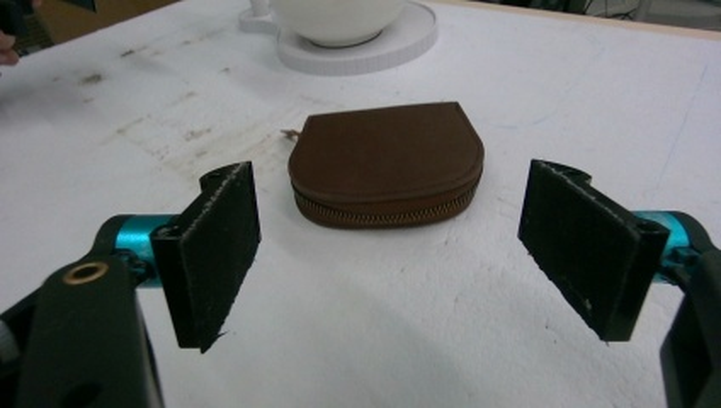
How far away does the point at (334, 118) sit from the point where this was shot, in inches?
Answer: 9 in
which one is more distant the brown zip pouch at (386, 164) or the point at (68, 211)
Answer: the point at (68, 211)
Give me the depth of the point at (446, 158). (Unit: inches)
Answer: 7 in
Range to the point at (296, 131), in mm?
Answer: 265 mm
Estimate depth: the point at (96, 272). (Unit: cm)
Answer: 7 cm
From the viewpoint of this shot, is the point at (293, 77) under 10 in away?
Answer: no
